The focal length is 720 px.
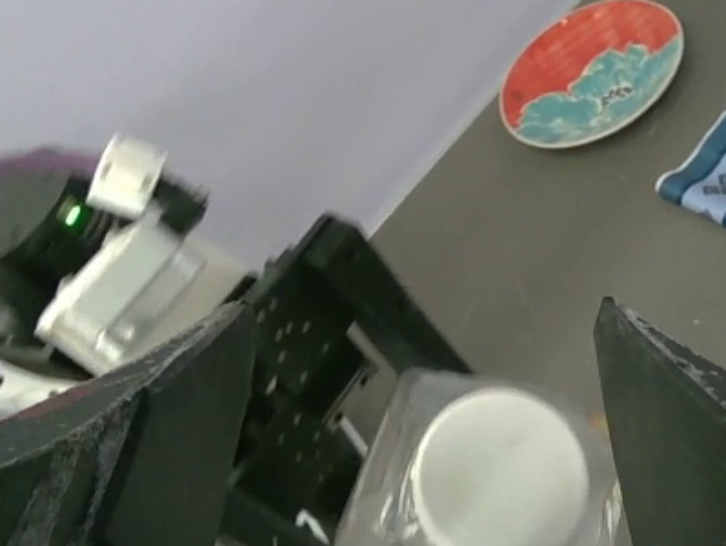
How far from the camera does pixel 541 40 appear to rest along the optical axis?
2.738ft

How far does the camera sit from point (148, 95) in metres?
0.764

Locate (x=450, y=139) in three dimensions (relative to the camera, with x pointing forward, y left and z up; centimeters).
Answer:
(92.8, -11.6, 17.7)

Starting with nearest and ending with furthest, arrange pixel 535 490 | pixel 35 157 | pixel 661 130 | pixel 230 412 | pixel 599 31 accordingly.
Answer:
pixel 230 412 → pixel 535 490 → pixel 35 157 → pixel 661 130 → pixel 599 31

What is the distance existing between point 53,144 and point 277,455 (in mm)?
570

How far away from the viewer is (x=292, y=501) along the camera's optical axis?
30.7 centimetres

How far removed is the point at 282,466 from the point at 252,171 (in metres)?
0.598

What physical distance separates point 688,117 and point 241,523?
1.981ft

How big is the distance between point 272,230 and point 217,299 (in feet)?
2.113

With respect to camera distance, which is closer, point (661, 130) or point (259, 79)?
point (661, 130)

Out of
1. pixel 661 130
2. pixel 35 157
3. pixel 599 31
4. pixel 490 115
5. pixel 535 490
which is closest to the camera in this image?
pixel 535 490

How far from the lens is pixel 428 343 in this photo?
28.9 cm

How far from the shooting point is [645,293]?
61.6 cm

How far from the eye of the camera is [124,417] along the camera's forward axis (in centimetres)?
9.2

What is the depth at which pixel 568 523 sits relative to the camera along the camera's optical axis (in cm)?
18.5

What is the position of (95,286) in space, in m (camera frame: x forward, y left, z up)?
(0.220, 0.078, -0.004)

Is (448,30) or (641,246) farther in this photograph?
(448,30)

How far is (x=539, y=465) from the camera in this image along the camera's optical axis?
19.1 cm

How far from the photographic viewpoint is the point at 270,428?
0.288 meters

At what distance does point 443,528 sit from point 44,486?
0.469ft

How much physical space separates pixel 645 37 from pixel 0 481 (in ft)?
2.675

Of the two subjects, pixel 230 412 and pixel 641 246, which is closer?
pixel 230 412

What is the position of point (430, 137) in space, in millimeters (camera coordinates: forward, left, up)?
(942, -91, 181)
